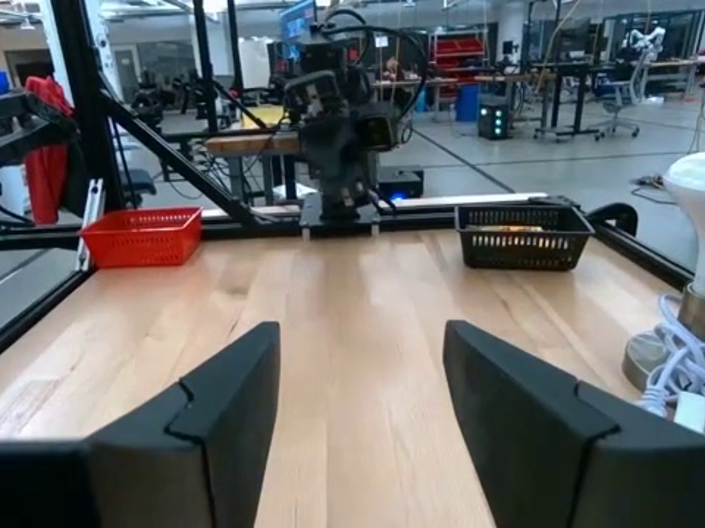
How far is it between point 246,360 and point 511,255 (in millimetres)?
556

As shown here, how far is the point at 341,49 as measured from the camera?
1.923 feet

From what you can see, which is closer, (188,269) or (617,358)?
(617,358)

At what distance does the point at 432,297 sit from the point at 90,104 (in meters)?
0.555

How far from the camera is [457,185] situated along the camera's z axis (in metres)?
3.763

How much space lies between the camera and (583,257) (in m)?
0.633

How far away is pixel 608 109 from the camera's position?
5.426m

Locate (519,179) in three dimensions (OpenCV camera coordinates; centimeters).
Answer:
(133.8, -68.2, 392.8)

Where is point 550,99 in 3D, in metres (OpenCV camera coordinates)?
(2.192, -1.841, 5.422)

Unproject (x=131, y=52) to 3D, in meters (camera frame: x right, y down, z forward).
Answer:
(-1.959, -1.881, 4.076)

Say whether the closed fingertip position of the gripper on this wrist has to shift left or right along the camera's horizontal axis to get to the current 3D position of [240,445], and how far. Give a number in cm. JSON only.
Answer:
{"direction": "left", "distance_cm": 2.1}

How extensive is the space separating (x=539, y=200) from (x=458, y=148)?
176.58 inches

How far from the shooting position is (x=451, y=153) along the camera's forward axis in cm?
483.1

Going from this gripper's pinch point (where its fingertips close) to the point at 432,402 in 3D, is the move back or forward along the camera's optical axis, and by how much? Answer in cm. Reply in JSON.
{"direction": "forward", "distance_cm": 26.4}

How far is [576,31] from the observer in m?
4.844

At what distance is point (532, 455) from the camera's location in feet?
0.237

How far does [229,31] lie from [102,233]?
2.259 m

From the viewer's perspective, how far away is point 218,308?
1.747 ft

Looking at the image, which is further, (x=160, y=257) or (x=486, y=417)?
(x=160, y=257)

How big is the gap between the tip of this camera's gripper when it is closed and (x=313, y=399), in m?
0.287

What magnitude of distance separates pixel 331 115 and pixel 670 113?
5889mm

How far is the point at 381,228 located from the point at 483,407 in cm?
67.5

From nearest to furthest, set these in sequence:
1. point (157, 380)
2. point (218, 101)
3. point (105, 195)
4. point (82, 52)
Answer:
1. point (157, 380)
2. point (82, 52)
3. point (105, 195)
4. point (218, 101)

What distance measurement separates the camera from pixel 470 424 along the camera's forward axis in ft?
0.304

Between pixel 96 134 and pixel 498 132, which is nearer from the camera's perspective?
pixel 96 134

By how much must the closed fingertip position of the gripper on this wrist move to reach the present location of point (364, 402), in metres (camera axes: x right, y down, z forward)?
(0.006, 0.091, 0.265)

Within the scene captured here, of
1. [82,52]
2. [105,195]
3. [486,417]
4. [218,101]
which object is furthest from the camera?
[218,101]
